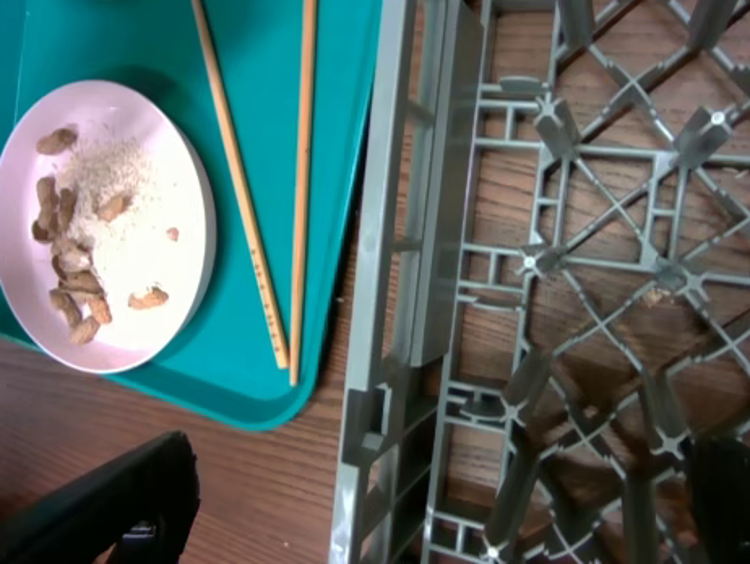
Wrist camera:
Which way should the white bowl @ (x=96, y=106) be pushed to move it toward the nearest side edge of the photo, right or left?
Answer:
Left.
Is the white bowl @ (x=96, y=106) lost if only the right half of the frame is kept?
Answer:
Yes.
